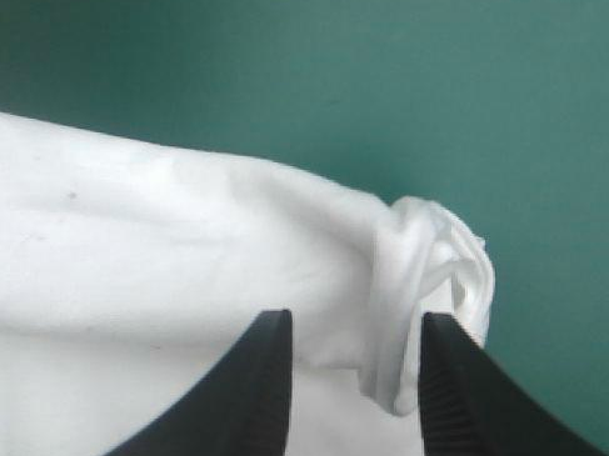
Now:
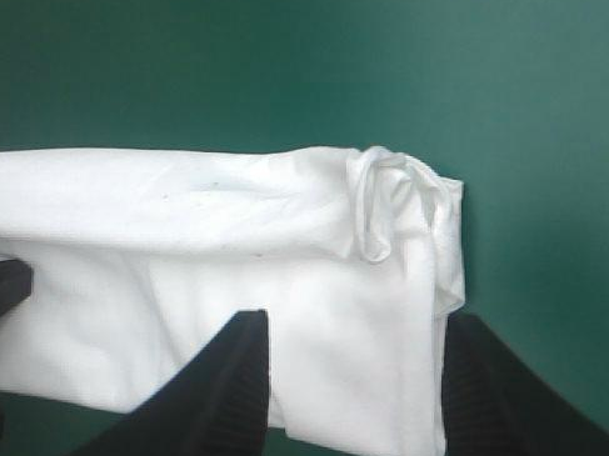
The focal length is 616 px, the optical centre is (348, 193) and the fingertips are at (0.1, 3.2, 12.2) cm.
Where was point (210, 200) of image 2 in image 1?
[65, 232]
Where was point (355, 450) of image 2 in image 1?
out of view
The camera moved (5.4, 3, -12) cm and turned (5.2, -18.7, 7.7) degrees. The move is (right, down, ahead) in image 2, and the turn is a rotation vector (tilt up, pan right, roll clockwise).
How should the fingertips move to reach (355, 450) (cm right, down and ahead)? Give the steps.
Match in image 1: out of view, so can't triangulate
Estimated depth ≈ 30.0 cm
Right of the camera = (x - centre x) · depth / focal length = (355 - 348) · 30.0 / 616 = 0.3 cm
Down from the camera = (y - centre y) · depth / focal length = (450 - 193) · 30.0 / 616 = 12.5 cm
From the fingertips = (right, down, depth) - fingertips = (0.3, 12.5, 30.0) - (0.1, 3.2, 12.2) = (0.2, 9.3, 17.8) cm
Between the fingers? no
